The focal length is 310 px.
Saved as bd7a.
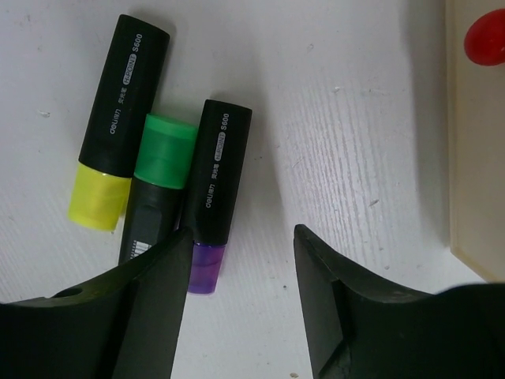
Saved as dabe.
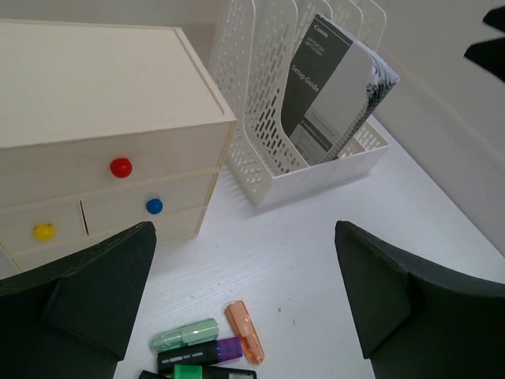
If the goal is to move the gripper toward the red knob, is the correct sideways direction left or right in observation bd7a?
Right
